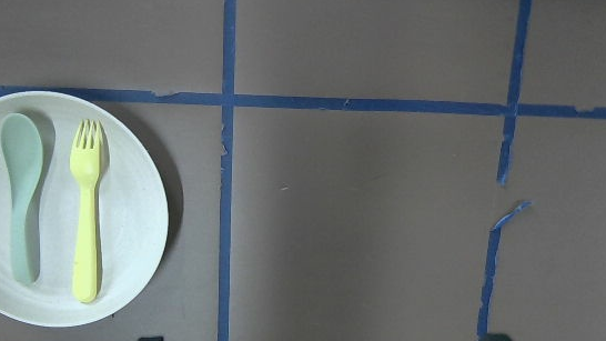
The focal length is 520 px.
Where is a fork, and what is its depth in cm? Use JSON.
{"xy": [86, 158], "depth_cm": 42.4}
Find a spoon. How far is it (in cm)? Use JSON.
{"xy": [21, 142], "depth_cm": 42.3}
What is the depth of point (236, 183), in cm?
45.0
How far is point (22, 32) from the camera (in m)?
0.422
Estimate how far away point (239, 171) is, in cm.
44.7
